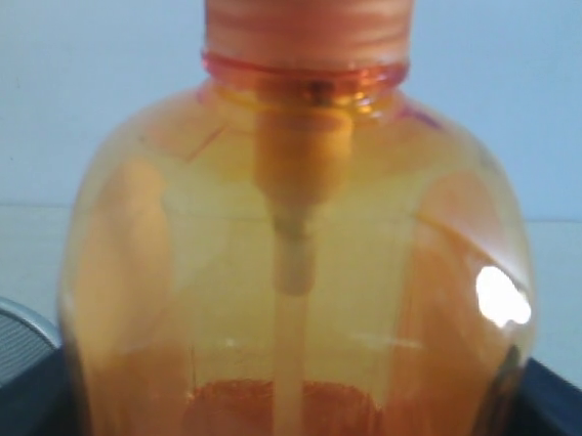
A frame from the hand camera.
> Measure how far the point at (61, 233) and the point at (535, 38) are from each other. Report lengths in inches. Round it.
Straight line: 16 inches.
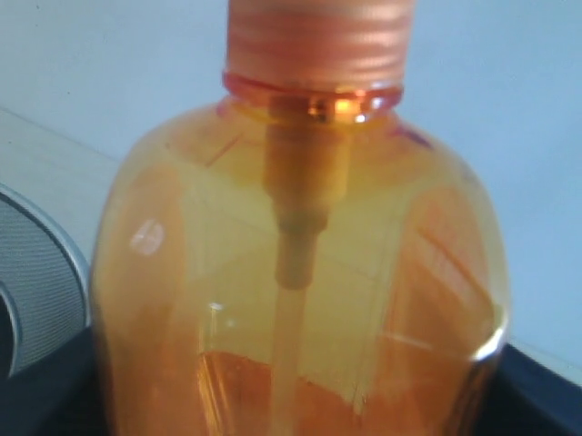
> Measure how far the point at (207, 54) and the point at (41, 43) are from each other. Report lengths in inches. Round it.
Straight line: 6 inches.
